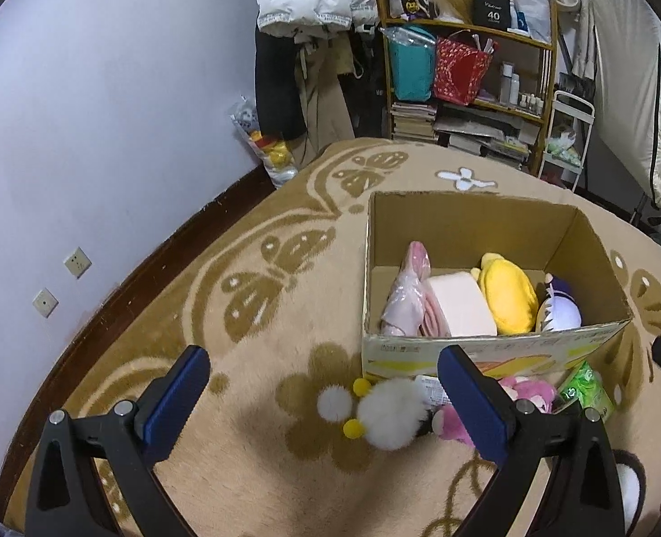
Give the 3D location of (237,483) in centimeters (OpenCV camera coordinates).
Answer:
(-8.1, 18.9, 18.0)

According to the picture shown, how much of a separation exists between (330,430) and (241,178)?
1.269 metres

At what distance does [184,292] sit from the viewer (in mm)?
349

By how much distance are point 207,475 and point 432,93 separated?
124.8 centimetres

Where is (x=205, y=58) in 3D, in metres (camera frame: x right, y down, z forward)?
(-0.499, -0.850, 0.800)

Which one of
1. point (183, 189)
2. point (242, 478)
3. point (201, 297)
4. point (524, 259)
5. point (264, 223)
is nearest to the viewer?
point (242, 478)

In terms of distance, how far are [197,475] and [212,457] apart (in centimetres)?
2.8

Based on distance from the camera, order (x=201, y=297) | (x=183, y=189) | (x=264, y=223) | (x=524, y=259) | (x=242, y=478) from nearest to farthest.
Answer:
(x=242, y=478) → (x=524, y=259) → (x=201, y=297) → (x=264, y=223) → (x=183, y=189)

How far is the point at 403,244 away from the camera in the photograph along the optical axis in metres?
0.292

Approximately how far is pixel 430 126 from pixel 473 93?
0.844 ft

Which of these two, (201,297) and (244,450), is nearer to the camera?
(244,450)

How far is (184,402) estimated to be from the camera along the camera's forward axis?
3.10 inches

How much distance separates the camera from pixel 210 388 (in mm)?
242

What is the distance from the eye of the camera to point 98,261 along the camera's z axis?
0.765 meters

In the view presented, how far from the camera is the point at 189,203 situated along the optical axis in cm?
106.7

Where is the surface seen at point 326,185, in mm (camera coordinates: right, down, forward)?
(-6, -151, 491)

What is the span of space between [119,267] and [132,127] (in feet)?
1.759

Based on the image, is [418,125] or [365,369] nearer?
[365,369]

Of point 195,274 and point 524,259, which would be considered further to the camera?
point 195,274

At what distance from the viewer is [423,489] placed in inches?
6.64

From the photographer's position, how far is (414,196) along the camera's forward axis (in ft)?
0.797

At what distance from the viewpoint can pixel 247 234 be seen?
1.366 ft

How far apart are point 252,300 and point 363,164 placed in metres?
0.359
